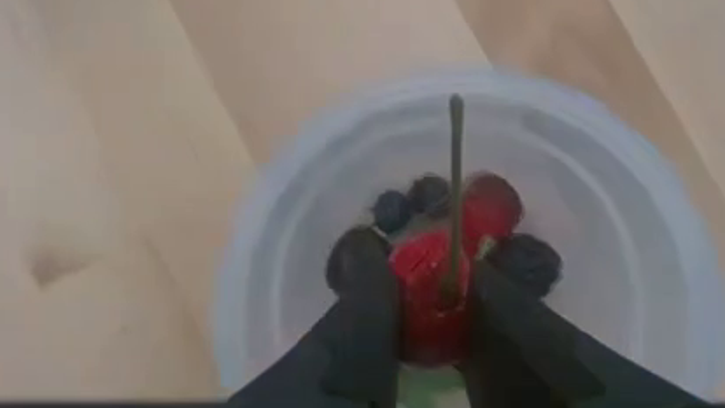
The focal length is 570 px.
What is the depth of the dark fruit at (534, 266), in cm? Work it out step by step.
Real size ~ 2.1 cm
Endpoints: (502, 242), (554, 281)
Size in the image = sqrt((554 - 502)**2 + (281 - 242)**2) = 65 px
Depth = focal length * real size / size in the image = 570 * 2.1 / 65 = 18.4 cm
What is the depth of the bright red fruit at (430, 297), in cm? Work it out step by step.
Real size ~ 2.3 cm
Endpoints: (428, 232), (433, 365)
Size in the image = sqrt((433 - 428)**2 + (365 - 232)**2) = 133 px
Depth = focal length * real size / size in the image = 570 * 2.3 / 133 = 9.9 cm
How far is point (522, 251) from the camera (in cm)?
17.9
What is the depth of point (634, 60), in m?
0.200
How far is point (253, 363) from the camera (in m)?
0.202
